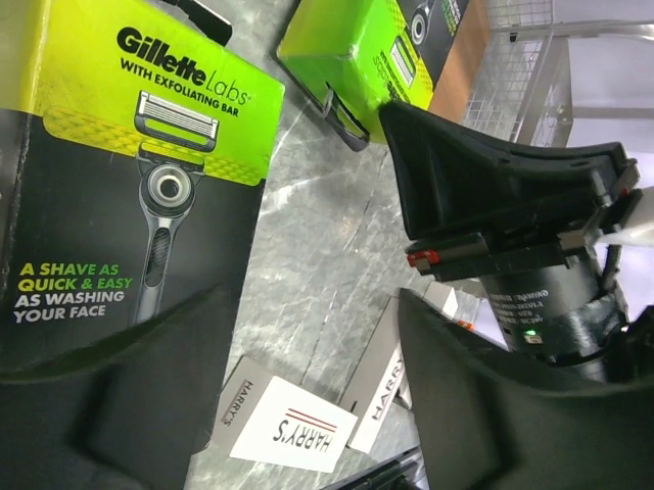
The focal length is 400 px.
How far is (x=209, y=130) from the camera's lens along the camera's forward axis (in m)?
0.160

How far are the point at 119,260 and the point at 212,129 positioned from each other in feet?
0.204

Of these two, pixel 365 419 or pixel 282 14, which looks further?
pixel 365 419

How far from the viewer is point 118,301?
143 millimetres

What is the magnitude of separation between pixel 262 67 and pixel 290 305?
173 mm

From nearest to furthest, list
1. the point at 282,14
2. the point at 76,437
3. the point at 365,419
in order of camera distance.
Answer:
the point at 76,437 < the point at 282,14 < the point at 365,419

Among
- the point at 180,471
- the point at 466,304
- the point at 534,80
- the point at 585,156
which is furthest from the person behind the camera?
the point at 466,304

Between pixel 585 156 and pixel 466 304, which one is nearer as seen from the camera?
pixel 585 156

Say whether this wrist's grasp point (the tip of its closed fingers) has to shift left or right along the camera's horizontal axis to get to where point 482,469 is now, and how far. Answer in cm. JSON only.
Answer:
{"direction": "right", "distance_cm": 3.3}

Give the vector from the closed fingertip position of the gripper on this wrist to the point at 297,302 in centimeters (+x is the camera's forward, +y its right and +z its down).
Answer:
(17.5, -1.6, 2.7)

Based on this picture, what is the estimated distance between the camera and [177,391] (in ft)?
0.329

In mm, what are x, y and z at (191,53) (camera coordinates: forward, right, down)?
(146, -49, -72)

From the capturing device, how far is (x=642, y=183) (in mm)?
783

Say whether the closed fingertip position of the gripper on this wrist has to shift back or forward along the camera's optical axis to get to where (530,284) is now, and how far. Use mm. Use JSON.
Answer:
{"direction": "forward", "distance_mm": 41}

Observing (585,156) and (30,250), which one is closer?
(30,250)

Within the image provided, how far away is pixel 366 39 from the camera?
0.683 feet

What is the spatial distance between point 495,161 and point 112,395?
18.2cm

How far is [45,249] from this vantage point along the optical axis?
0.397 ft

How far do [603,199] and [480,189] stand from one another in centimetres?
5.6

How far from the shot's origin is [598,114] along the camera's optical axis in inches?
29.40

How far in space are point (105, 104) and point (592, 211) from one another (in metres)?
0.186

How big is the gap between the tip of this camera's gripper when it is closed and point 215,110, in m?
0.083

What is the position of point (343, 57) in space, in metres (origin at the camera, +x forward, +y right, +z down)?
(0.206, 0.010, -0.099)

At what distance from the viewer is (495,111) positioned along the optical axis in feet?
2.024

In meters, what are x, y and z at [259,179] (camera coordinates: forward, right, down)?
(0.184, -0.031, -0.032)

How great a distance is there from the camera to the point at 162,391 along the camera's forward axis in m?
0.091

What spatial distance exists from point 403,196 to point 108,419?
0.192m
